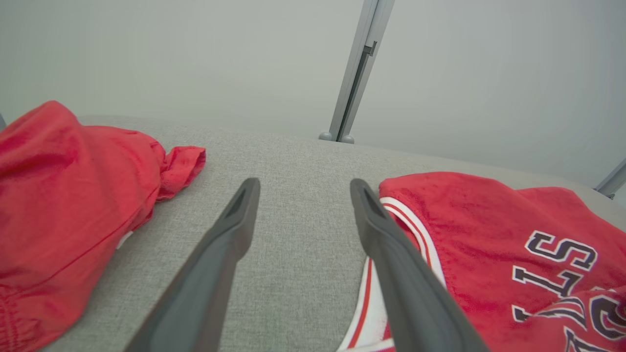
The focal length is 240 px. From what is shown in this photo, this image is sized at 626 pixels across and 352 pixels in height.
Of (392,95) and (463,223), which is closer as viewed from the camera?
(463,223)

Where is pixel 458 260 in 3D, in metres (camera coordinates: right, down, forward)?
(0.126, 0.078, 0.206)

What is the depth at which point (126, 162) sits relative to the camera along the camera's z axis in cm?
17.9

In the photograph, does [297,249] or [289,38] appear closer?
[297,249]

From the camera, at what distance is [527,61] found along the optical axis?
621mm

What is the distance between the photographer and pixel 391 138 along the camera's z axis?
29.11 inches

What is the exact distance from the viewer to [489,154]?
0.791 meters

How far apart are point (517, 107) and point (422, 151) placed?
0.984 feet

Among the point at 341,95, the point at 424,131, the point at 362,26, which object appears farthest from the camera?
the point at 424,131

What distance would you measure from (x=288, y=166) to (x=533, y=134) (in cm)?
87.8

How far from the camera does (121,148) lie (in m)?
0.189

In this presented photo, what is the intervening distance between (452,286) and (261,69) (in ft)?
1.948

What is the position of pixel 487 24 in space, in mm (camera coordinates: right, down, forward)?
(428, -362, 566)

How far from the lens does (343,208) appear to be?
0.837ft

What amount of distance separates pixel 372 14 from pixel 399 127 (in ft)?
1.036

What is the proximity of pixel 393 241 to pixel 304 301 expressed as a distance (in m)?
0.124

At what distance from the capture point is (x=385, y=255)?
71 millimetres

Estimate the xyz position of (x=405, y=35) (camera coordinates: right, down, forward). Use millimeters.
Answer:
(225, -332, 576)

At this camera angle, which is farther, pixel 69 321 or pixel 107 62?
pixel 107 62

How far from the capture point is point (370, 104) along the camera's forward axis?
676 mm

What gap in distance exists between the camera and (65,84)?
584mm

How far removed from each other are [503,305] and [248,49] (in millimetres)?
639

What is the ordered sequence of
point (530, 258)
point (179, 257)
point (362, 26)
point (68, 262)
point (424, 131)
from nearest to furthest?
1. point (68, 262)
2. point (179, 257)
3. point (530, 258)
4. point (362, 26)
5. point (424, 131)
